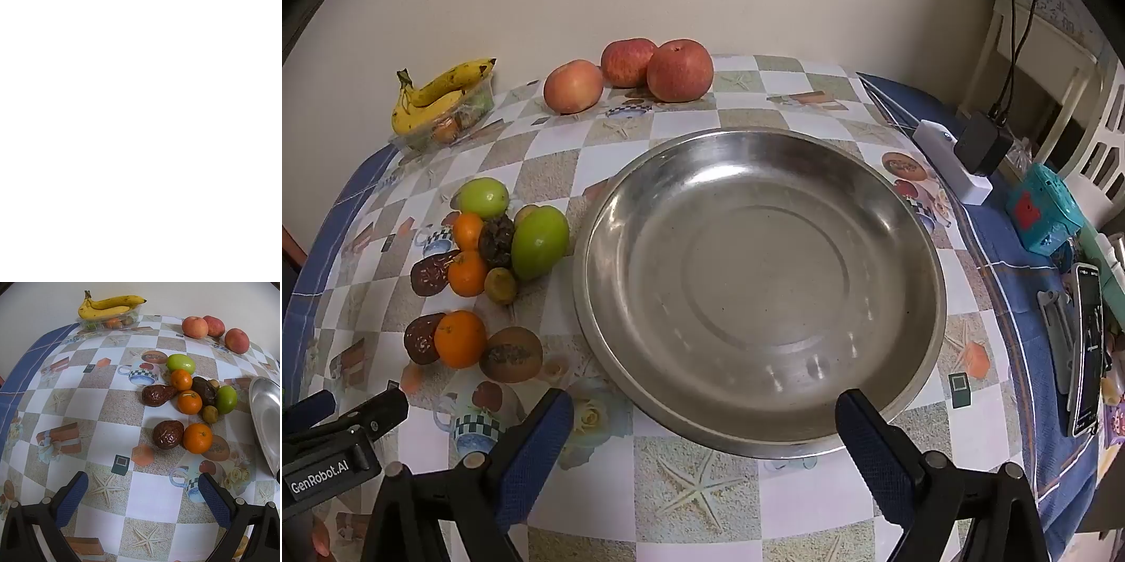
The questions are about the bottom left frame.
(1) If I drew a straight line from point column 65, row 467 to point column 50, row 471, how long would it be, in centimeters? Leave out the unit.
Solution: 3.2
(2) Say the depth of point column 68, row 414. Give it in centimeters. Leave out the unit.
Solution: 19.6
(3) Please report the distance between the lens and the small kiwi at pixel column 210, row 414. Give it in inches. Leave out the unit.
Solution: 6.4
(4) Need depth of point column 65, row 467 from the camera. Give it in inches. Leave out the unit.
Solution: 6.2
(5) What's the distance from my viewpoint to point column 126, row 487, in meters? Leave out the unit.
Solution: 0.145
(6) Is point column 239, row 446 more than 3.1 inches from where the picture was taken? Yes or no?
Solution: Yes
